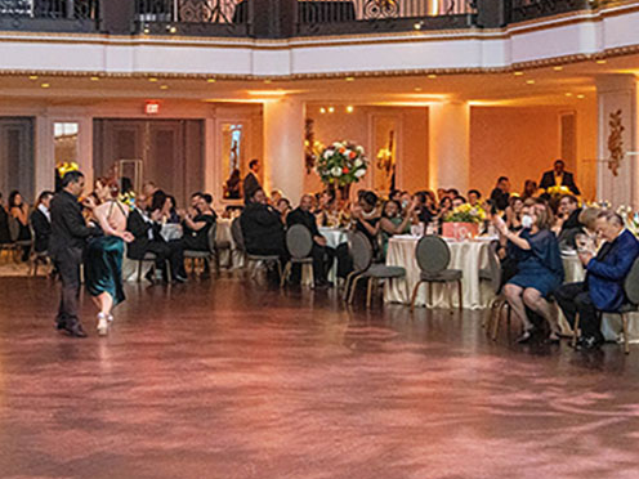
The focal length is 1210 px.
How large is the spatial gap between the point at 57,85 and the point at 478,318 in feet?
30.6

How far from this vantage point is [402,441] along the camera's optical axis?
6.76 metres

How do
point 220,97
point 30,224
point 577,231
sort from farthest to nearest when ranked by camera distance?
point 220,97
point 30,224
point 577,231

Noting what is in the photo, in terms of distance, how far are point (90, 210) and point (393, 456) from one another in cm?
543

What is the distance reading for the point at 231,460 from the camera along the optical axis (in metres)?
6.22

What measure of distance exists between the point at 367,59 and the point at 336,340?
335 inches

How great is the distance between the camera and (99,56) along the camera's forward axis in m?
17.4

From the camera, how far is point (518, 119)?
1013 inches

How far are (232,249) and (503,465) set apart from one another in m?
11.9

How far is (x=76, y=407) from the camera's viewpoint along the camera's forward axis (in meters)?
7.42

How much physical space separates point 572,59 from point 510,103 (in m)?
8.62

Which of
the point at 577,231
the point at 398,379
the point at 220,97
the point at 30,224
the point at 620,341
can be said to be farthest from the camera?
the point at 220,97

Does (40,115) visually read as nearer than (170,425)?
No

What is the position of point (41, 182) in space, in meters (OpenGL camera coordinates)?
(-5.18, 1.06, -22.24)

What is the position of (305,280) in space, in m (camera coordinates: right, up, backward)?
(-0.19, -0.54, -16.31)

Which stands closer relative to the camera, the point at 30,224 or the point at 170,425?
the point at 170,425

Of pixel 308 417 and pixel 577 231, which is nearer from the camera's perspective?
pixel 308 417

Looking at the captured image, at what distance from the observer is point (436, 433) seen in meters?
6.97

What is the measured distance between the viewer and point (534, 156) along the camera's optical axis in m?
25.7

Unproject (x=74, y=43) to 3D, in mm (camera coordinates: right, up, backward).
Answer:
(-3531, 2833, -17125)

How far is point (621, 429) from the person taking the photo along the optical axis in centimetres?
725

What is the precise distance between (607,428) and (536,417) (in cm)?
42

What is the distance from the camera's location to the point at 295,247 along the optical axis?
1499cm
